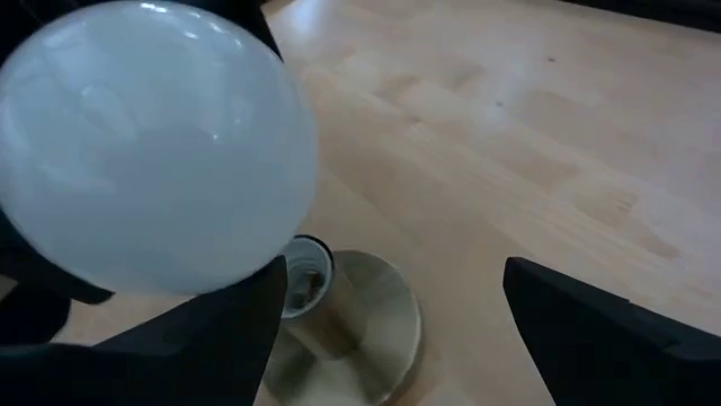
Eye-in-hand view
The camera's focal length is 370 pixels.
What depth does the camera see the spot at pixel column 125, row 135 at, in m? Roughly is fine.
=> 0.07
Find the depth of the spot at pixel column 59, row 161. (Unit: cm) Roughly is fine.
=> 7
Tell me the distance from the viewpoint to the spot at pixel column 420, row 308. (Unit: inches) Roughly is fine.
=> 8
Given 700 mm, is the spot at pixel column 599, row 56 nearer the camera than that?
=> Yes
